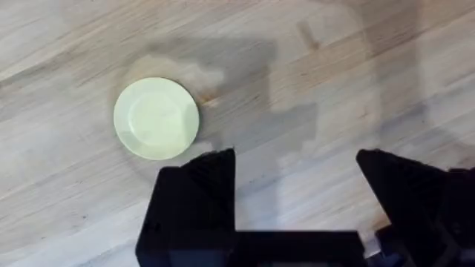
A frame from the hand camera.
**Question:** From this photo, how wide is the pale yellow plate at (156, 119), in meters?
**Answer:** 0.117 meters

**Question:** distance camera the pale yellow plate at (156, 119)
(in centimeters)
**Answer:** 37.7 centimeters

